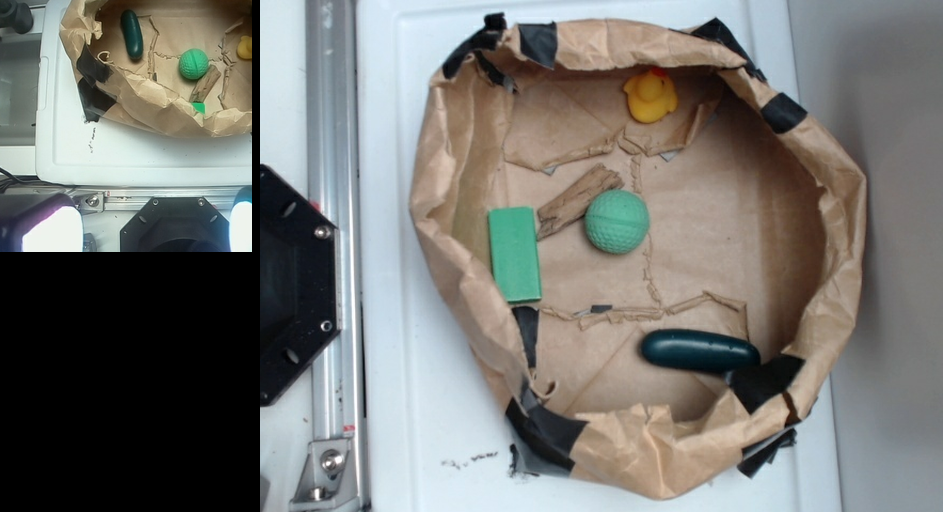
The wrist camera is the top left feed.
Q: Longest visible extent of the pickle at pixel x=132, y=34?
[1] 7.5 cm
[2] 12.5 cm
A: 1
Q: In the real world, how wide is the pickle at pixel x=132, y=34?
[1] 4.7 cm
[2] 8.6 cm
[3] 2.5 cm
A: 3
Q: How far away from the viewer does the pickle at pixel x=132, y=34 sit?
[1] 61.2 cm
[2] 5.8 cm
[3] 27.9 cm
[4] 12.7 cm
A: 3
